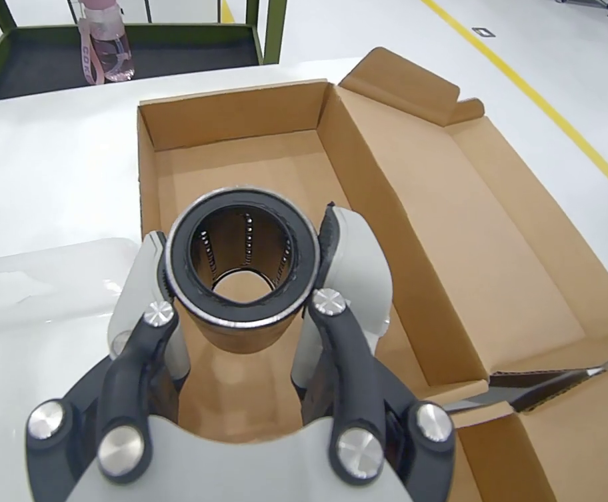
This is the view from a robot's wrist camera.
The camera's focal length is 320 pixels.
[INFO] the spot at column 534, row 3 z-depth (meters): 2.42
[INFO] d(the spot at column 143, row 1, the spot at column 47, row 120) (meters): 1.54
[INFO] viewer distance to the spot at column 563, row 185 (meters): 1.36
[INFO] camera depth of the spot at column 376, row 158 (meters): 0.30
[INFO] Distance (the spot at column 547, row 475, the spot at column 534, row 3) (meters): 3.42
[INFO] closer one (the spot at column 143, row 1, the spot at column 47, row 120): spot at column 47, row 120
